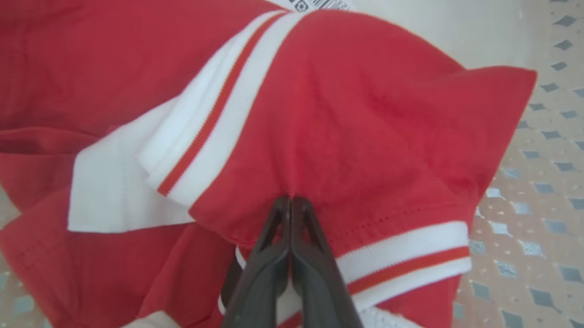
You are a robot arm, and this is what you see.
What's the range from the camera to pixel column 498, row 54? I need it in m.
The depth is 0.160 m.
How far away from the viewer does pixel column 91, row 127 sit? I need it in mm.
Approximately 135 mm.
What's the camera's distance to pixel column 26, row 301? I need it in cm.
Roughly 10.9 cm.
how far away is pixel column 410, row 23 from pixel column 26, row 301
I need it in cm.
I'd say 23.1 cm.
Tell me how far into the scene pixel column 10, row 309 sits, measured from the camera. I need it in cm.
It's about 10.2 cm away.
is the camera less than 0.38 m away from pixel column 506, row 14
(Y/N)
Y
